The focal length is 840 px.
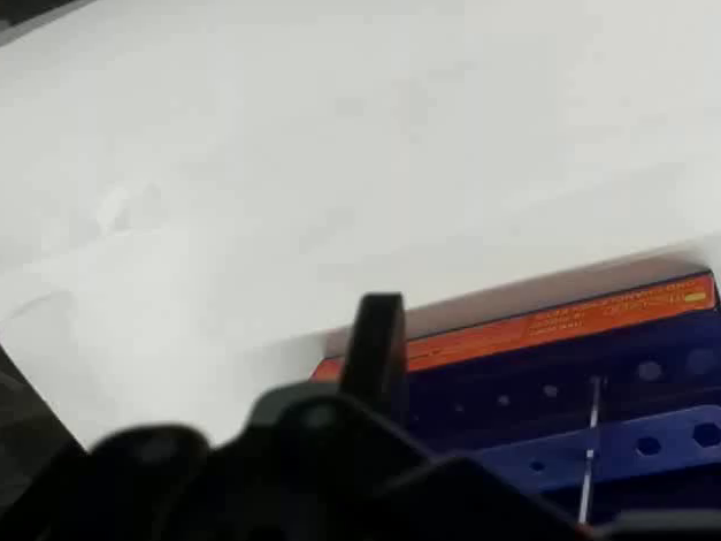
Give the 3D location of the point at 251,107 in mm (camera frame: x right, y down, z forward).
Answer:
(-46, -71, 387)

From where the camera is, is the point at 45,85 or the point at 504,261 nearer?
the point at 504,261

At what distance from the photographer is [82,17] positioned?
39.8 cm

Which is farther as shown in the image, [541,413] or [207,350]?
[207,350]

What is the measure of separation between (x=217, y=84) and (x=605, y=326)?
0.198 metres

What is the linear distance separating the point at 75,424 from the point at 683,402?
1.121 feet

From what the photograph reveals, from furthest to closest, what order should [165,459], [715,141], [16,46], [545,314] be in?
[16,46], [545,314], [715,141], [165,459]

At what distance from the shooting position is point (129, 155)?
41.9cm

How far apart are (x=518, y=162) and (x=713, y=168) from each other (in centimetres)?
8.1

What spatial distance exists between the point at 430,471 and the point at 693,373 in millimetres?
247

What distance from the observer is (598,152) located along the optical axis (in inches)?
13.34

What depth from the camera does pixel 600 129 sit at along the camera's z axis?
335 millimetres

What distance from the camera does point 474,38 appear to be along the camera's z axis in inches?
13.38

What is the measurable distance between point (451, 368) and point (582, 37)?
0.494 feet

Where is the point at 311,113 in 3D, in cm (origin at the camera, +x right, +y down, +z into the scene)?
(-2.0, -6.8, 37.8)

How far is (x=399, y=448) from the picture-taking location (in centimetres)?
10.4

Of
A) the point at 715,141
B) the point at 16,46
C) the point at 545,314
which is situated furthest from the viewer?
the point at 16,46

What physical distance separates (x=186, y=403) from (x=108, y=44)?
0.605 ft

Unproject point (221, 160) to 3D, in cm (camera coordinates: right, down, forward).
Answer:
(-6.1, -5.0, 40.3)

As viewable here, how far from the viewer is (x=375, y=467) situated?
10.1 cm

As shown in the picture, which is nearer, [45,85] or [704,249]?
[704,249]

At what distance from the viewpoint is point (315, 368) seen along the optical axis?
17.01 inches

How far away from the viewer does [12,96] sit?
0.426 m
